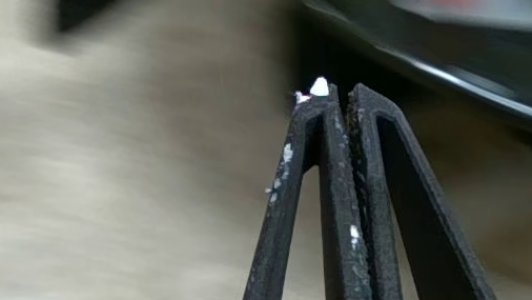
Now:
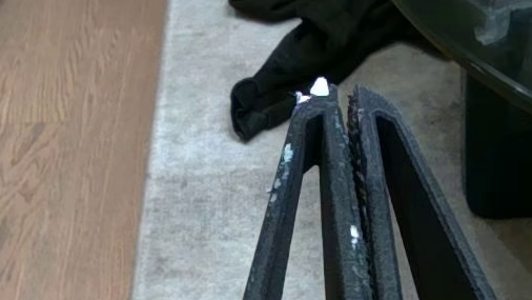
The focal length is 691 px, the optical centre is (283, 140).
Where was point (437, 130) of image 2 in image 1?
[254, 31]
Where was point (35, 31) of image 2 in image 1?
out of view
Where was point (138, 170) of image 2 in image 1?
out of view
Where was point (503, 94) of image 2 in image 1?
[320, 18]
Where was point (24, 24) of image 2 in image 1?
out of view
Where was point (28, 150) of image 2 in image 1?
out of view
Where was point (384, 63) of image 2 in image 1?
out of view
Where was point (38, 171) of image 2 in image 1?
out of view
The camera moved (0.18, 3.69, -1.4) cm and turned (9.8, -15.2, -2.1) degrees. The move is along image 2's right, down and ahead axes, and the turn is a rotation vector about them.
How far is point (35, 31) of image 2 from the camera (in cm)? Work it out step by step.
In image 1: out of view, so can't triangulate
Estimated depth ~ 138.0 cm
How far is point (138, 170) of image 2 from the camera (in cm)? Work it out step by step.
In image 1: out of view, so can't triangulate
Estimated depth ~ 107.6 cm
